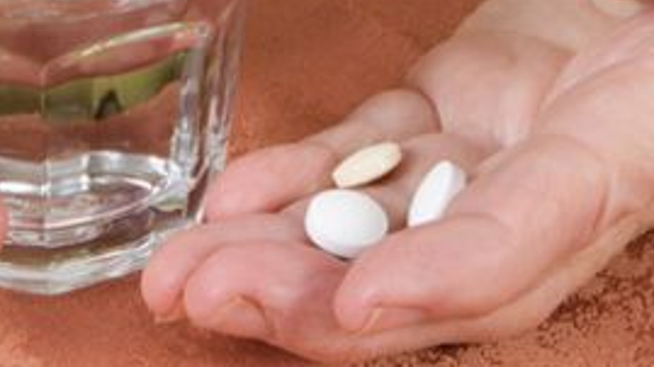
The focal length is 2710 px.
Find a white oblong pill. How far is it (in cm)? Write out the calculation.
Position in the image: (346, 222)
Edge pixels: (307, 217), (385, 229)
Size in the image = √((385 - 307)² + (229 - 217)²) = 79 px
Physical size ≈ 1.2 cm
Distance = focal length · physical size / size in the image = 2710 · 1.2 / 79 = 41.2 cm
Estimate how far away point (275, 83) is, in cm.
50.4
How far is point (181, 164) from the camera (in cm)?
46.0
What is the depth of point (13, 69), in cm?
43.6
